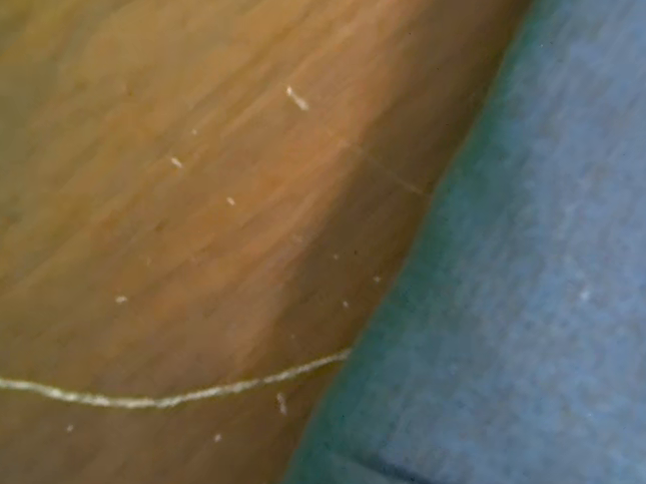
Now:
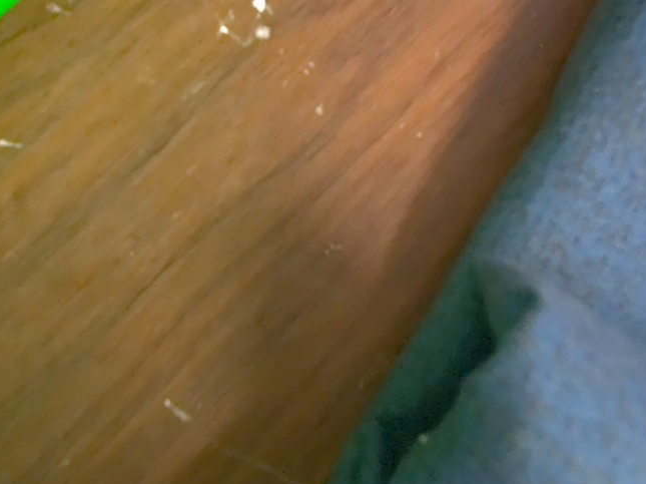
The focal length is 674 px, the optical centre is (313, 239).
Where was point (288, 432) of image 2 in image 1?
[401, 131]
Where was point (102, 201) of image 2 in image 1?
out of view
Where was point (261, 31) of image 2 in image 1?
out of view
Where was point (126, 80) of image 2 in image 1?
out of view
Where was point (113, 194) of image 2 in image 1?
out of view
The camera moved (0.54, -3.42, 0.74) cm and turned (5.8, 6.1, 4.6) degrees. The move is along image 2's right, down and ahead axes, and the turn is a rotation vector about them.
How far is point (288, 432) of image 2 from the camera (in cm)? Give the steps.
In image 1: (401, 131)
Lens distortion: small, but non-square pixels can throw off triangulation
Estimated depth ≈ 10.5 cm
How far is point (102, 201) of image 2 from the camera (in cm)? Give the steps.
In image 1: out of view, so can't triangulate
Estimated depth ≈ 10.5 cm
